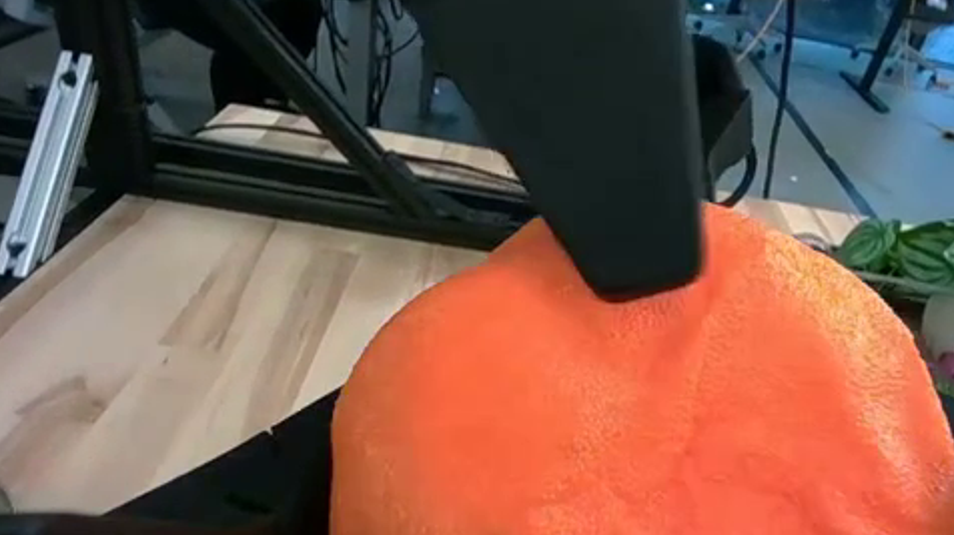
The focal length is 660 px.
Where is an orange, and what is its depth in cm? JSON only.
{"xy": [660, 465], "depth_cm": 6.2}
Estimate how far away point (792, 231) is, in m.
0.661
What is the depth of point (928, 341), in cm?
53.5
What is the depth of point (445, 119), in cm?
271.4
